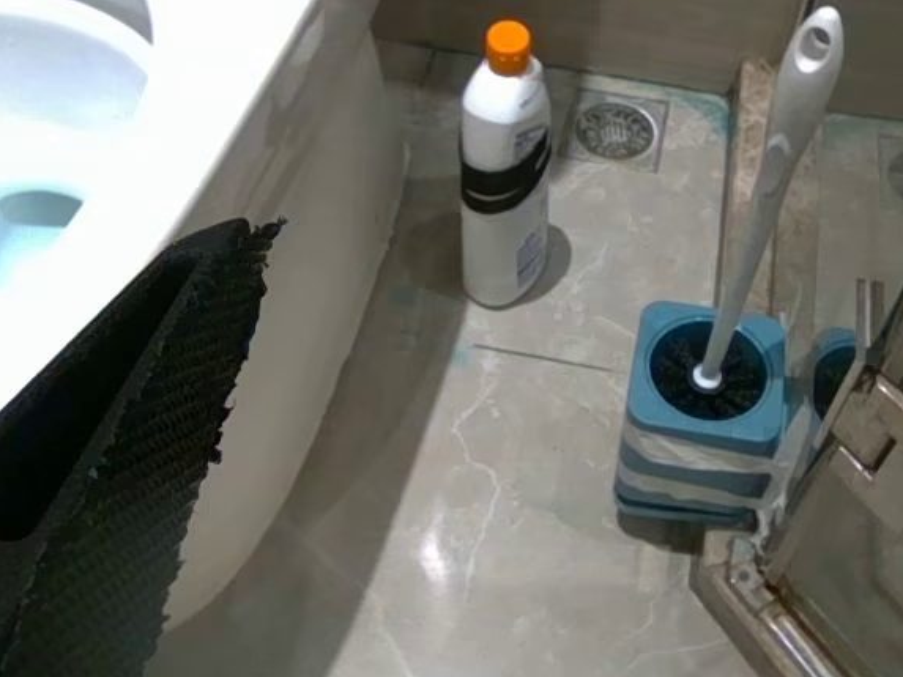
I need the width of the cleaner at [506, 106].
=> 7.1 cm
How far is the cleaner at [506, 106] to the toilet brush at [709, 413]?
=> 25.9 cm
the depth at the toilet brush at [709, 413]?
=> 65.7 cm
